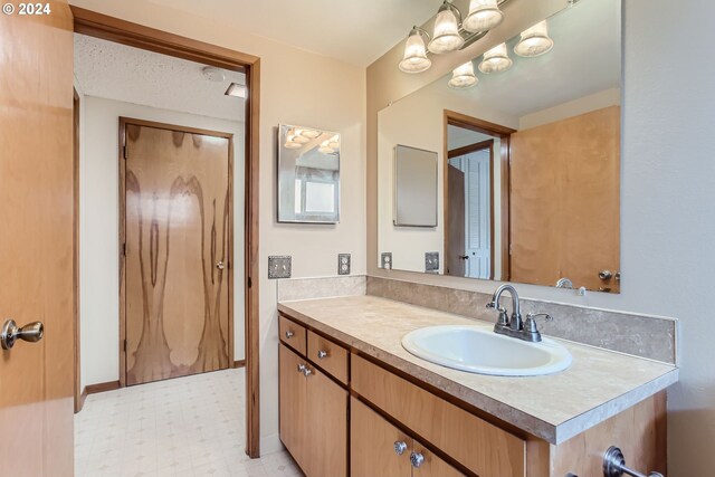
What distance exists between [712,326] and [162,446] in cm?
243

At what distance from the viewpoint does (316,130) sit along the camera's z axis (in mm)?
1987

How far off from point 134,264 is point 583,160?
2.99 metres

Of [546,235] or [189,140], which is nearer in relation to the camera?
[546,235]

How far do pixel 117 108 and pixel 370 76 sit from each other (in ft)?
6.52

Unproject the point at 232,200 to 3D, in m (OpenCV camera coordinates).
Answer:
(-1.11, -0.34, 3.09)

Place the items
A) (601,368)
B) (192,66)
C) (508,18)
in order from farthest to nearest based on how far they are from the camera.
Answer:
(192,66) > (508,18) > (601,368)

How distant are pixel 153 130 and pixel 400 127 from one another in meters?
2.08

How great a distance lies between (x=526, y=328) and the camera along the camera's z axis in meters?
1.12

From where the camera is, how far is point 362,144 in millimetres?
2166

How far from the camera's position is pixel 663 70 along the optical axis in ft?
3.11

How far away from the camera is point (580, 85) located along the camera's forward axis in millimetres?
1142

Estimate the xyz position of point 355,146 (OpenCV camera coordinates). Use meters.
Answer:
(-0.01, -0.57, 2.14)

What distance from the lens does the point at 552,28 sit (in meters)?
1.22

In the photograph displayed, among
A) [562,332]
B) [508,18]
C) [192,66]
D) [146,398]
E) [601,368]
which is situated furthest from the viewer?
[146,398]

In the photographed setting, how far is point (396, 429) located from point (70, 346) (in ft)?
4.31

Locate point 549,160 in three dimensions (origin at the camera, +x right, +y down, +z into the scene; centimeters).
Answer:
(69, -28, 124)

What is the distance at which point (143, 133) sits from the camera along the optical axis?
275 centimetres

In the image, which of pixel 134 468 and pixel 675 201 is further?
pixel 134 468

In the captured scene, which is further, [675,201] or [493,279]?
[493,279]

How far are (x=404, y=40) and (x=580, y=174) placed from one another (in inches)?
48.5

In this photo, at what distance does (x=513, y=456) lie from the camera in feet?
2.27

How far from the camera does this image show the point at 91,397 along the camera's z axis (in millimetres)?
2533
